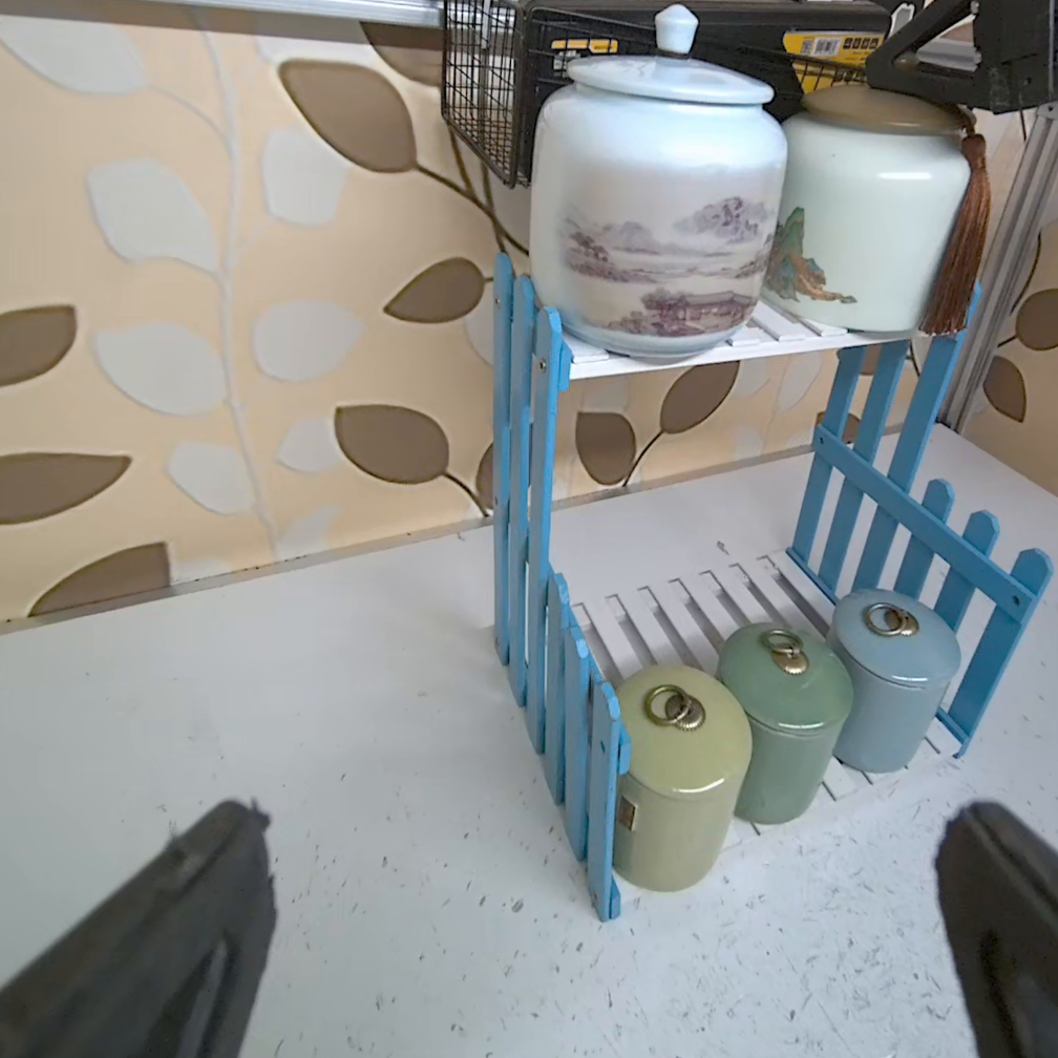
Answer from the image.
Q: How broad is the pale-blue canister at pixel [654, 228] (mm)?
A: about 113mm
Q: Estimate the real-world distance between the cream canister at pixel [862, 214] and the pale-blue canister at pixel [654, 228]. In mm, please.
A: about 144mm
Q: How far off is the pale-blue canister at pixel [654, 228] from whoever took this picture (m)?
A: about 0.305m
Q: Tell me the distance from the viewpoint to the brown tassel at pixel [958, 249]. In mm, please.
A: about 394mm
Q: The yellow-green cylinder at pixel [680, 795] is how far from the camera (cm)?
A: about 35.2cm
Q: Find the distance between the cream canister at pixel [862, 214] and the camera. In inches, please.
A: about 15.1in
